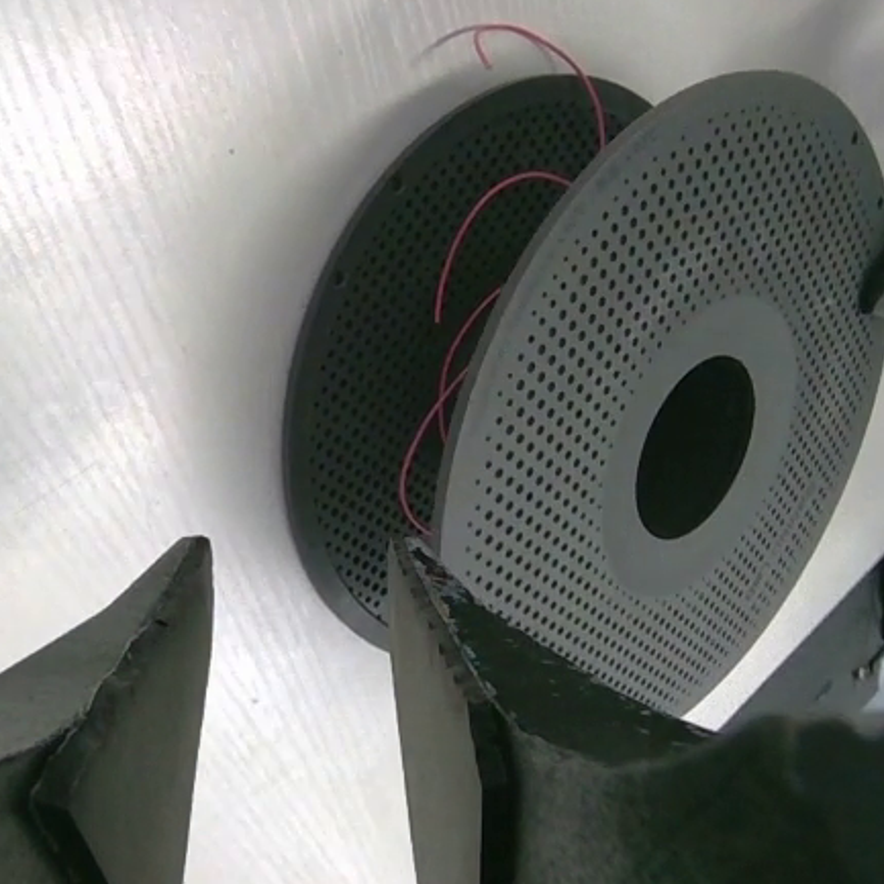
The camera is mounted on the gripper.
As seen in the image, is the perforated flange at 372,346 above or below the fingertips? Above.
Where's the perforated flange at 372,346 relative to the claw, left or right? Right.
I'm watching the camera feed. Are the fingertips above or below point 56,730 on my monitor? Above.
